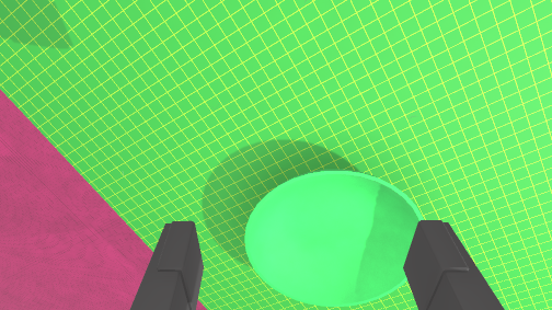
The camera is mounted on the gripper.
Question: you're the gripper. is the bowl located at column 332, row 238 less than 10 inches from your fingertips? True or false?
Answer: True.

Question: With 2 inches more along my pointing direction, would I still be short of point column 394, row 249? True or false?
Answer: True.

Question: So is point column 394, row 249 left of the fingers, or right of them?
Answer: Right.

